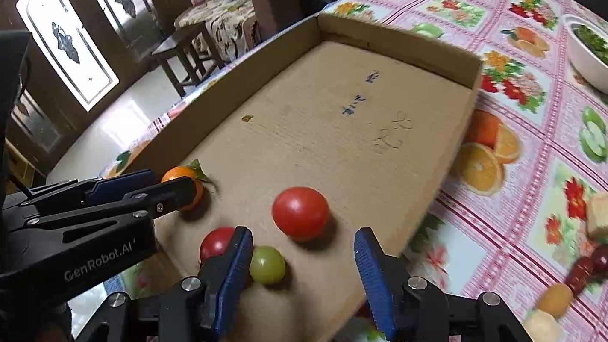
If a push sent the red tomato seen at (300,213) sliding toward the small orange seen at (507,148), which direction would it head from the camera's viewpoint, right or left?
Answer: right
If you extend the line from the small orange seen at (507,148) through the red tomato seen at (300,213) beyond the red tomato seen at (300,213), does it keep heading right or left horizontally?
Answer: left
